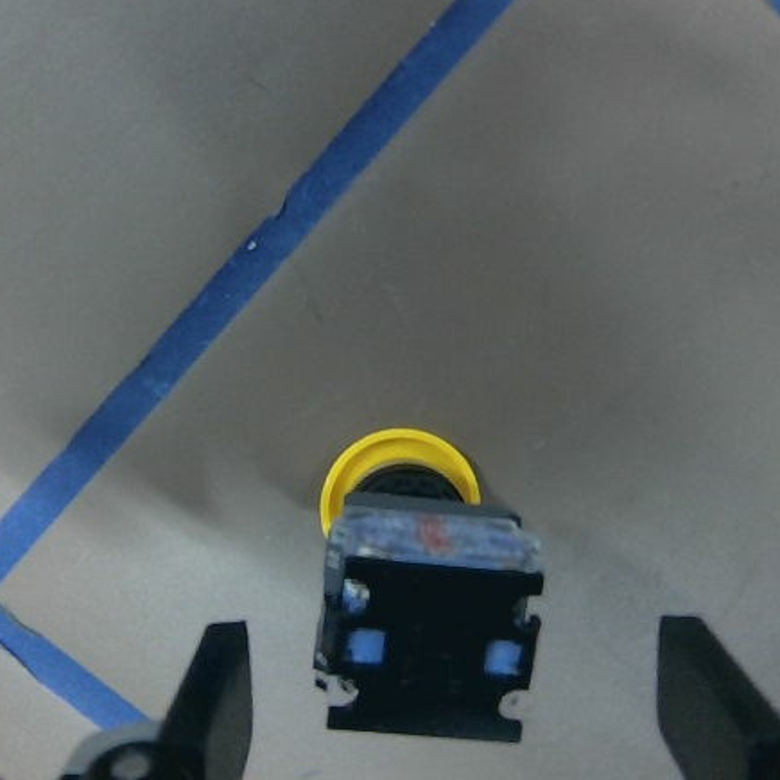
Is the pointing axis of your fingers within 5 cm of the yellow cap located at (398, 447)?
Yes

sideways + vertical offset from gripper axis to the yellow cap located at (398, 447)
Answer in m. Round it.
left: 0.01 and up: 0.03

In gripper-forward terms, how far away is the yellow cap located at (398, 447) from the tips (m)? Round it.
0.04

